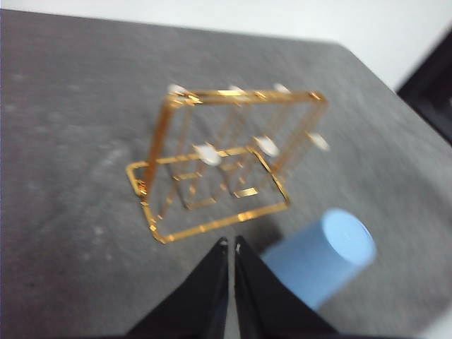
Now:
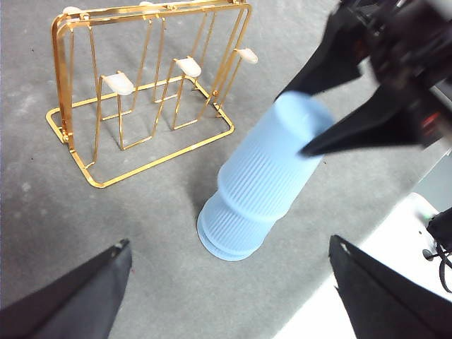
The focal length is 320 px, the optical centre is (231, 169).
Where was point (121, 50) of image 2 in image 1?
[198, 120]
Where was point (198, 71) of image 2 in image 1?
[273, 150]
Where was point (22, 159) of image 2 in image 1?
[101, 204]
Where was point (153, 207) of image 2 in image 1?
hidden
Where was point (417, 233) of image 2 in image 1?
out of view
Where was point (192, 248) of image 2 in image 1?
hidden
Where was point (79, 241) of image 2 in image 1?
[135, 291]
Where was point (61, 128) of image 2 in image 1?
[139, 182]
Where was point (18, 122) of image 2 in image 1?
[104, 171]
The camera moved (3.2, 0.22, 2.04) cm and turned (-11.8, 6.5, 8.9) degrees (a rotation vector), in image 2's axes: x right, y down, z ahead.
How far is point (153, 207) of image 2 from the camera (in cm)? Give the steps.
Same point in image 1: hidden, so can't triangulate
Depth by eye ≈ 39.8 cm
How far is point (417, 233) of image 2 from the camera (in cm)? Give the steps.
Same point in image 1: out of view, so can't triangulate
Depth by eye ≈ 53.1 cm
